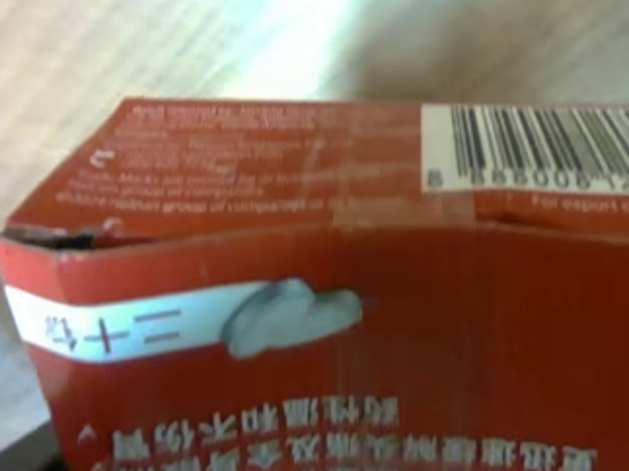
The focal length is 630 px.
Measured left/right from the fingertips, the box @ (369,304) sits 3 mm to the left.
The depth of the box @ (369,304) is 55 mm.
